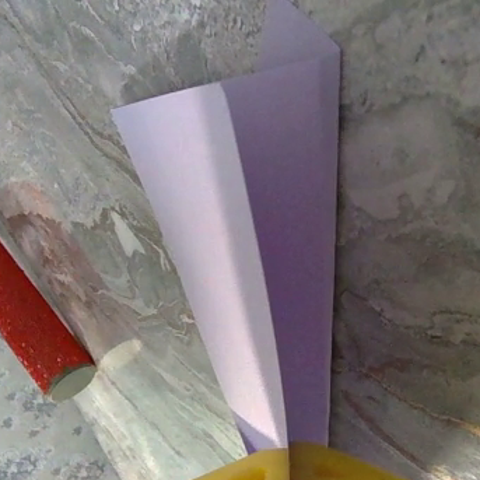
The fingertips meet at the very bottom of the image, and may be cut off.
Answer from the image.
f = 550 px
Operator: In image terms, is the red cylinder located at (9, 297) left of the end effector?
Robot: Yes
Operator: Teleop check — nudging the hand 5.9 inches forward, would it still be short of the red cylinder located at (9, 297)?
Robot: Yes
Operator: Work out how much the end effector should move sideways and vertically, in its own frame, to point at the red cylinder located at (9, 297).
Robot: 8.0 inches to the left, 4.7 inches down
